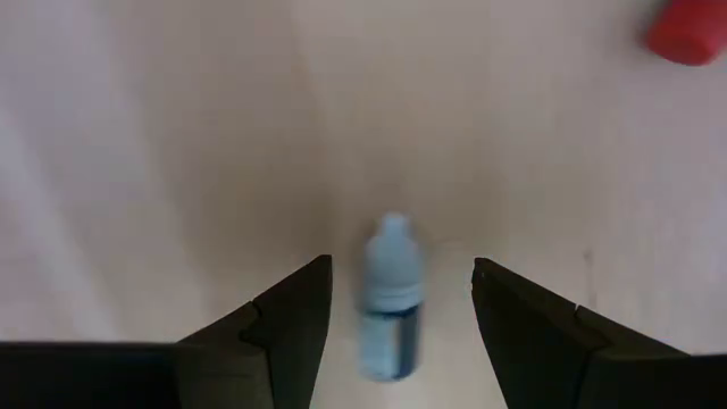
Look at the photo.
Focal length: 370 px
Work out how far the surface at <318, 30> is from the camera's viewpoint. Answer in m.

Estimated at 0.102 m.

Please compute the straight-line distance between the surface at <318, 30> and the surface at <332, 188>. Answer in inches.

Estimated: 1.8 in.

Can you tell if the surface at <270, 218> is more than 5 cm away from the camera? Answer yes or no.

yes

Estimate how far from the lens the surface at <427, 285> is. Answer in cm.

It's about 12.5 cm away.

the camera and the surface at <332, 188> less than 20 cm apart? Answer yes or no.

yes

